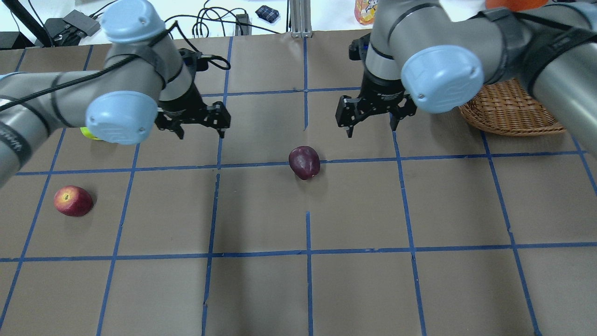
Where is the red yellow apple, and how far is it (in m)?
(71, 200), 0.806 m
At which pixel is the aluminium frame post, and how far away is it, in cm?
(300, 10), 97.7 cm
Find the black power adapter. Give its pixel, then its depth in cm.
(243, 25), 117.2 cm
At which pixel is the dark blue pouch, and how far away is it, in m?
(268, 14), 1.209 m
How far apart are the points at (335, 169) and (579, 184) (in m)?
0.616
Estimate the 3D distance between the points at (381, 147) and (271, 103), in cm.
34.7
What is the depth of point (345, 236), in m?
0.796
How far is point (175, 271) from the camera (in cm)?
78.1
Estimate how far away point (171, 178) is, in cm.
88.7
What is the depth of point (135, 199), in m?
0.869
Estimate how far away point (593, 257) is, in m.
0.747
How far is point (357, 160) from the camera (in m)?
0.878
